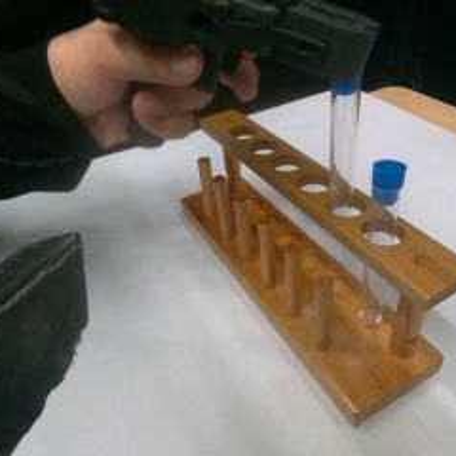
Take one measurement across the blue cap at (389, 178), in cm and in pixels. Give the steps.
Actual size ≈ 2.2 cm
Edge pixels: (389, 160), (389, 204)
Size in pixels = 204 − 160 = 44 px
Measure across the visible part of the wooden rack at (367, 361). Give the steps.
Actual size ≈ 24.6 cm
Edge pixels: (228, 112), (432, 371)
Size in pixels = √((432 − 228)² + (371 − 112)²) = 330 px
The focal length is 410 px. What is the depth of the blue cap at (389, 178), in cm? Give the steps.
Distance from the camera = focal length × actual size / size in pixels = 410 × 2.2 / 44 = 20.5 cm
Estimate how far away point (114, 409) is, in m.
0.247
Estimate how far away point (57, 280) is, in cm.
7.8
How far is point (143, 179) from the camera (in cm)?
45.1
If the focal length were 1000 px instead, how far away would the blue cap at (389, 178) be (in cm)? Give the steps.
Distance from the camera = focal length × actual size / size in pixels = 1000 × 2.2 / 44 = 50.0 cm
